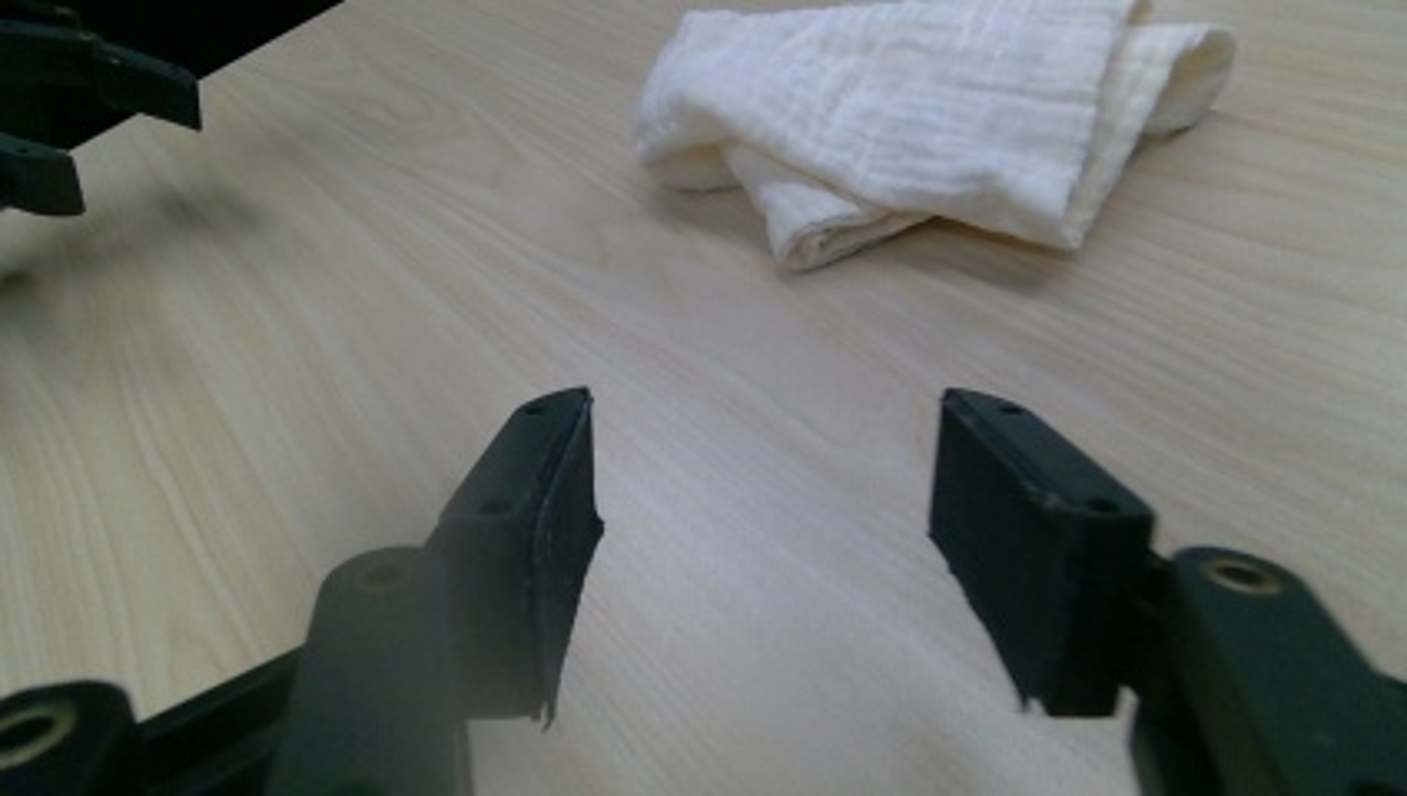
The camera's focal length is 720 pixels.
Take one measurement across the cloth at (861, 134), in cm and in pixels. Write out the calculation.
Physical size ≈ 18.3 cm
Edge pixels: (638, 146), (1201, 117)
Size in pixels = √((1201 - 638)² + (146 - 117)²) = 564 px
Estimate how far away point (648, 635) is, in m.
0.167
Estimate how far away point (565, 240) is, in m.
0.266
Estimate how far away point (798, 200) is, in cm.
21.7
